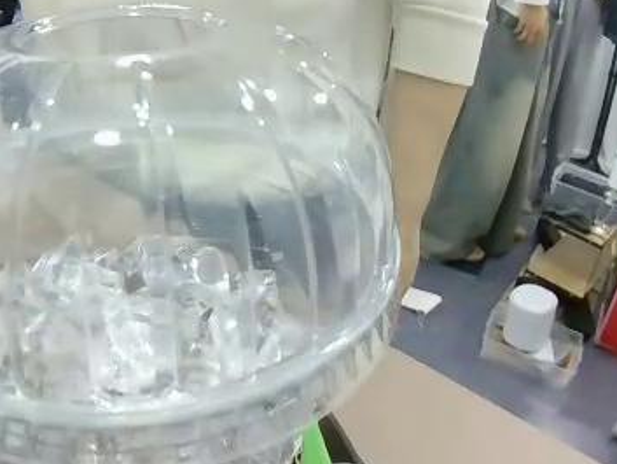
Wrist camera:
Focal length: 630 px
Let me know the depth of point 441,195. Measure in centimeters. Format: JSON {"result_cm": 199.0}
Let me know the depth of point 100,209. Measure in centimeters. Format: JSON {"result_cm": 7.6}
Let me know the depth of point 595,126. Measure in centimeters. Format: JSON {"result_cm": 315.3}
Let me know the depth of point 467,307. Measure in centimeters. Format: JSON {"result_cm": 190.6}
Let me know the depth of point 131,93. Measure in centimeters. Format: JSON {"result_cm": 8.1}
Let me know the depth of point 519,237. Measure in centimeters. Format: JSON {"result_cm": 232.3}
